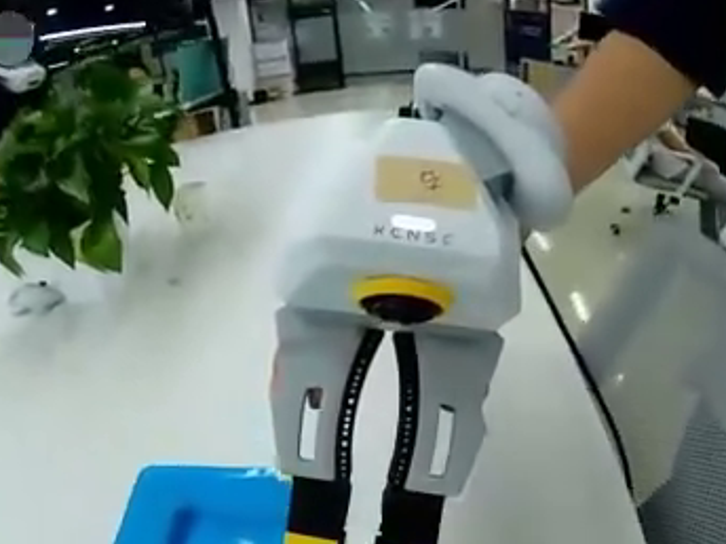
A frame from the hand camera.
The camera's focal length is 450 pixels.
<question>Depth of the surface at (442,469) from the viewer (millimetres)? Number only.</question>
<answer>148</answer>
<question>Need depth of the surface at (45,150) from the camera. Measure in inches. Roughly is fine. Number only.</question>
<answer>17</answer>
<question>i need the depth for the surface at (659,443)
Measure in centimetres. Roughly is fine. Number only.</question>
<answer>29</answer>
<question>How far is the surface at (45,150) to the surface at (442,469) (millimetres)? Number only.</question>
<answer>560</answer>
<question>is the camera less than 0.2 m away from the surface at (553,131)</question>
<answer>yes</answer>
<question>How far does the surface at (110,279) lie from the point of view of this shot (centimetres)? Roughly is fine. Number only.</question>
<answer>65</answer>
